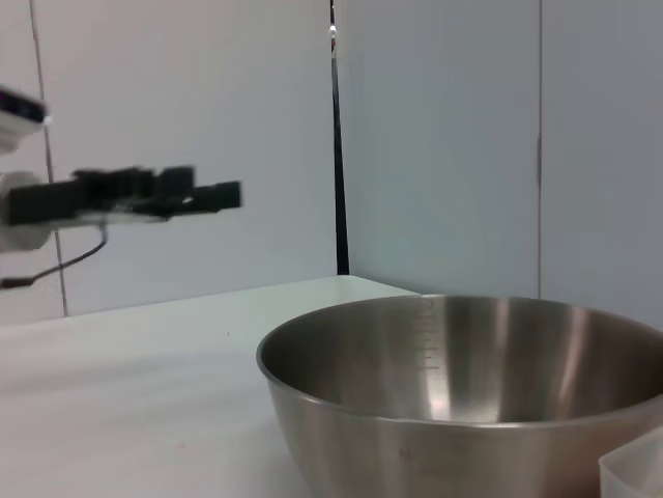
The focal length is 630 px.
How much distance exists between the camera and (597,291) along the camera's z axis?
2.059 ft

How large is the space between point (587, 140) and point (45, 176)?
0.632 metres

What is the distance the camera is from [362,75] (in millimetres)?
932

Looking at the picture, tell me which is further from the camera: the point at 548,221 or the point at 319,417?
the point at 548,221

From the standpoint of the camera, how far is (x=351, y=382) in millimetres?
445

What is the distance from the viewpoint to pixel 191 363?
633 mm

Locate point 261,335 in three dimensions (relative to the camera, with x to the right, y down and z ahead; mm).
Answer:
(-88, 97, 716)

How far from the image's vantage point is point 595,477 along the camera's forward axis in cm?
26.1

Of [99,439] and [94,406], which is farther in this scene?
[94,406]

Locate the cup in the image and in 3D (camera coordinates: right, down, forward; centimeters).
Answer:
[634, 471], at (12.0, 9.0, 25.8)

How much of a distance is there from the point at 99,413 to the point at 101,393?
1.85 inches

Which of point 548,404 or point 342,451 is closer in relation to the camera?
point 342,451

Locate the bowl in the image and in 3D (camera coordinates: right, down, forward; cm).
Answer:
(466, 395), at (9.1, 10.3, 44.5)

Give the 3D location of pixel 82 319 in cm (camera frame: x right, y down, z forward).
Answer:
(-33.2, 8.9, 81.9)

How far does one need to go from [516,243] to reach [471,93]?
0.602 feet

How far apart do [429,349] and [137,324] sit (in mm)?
449

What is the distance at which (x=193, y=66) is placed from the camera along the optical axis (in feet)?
2.826

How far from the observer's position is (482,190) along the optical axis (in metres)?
0.744

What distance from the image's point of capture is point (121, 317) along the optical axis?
2.671 ft
